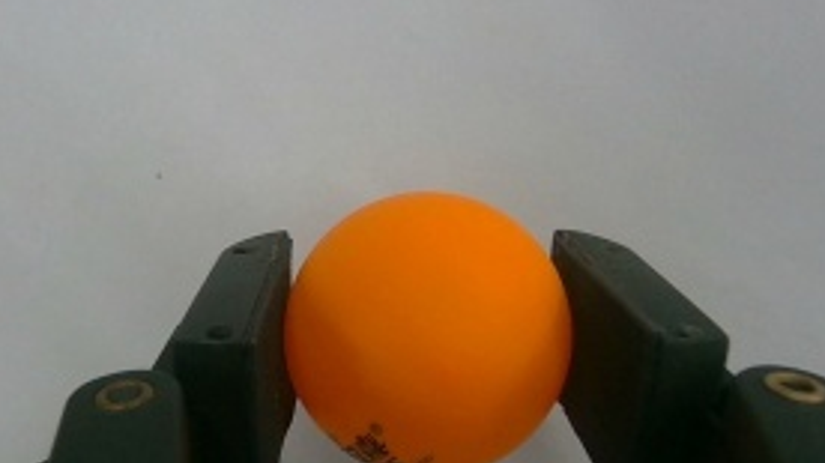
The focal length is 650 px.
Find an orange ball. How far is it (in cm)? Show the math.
Location: (425, 318)
Edges: (328, 233), (528, 434)
Apparent span = sqrt((528 - 328)^2 + (434 - 233)^2) = 284 px
Physical span ≈ 4.1 cm
Depth = focal length * physical span / apparent span = 650 * 4.1 / 284 = 9.4 cm
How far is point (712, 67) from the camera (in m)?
0.138
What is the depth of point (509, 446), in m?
0.092
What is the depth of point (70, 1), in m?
0.145
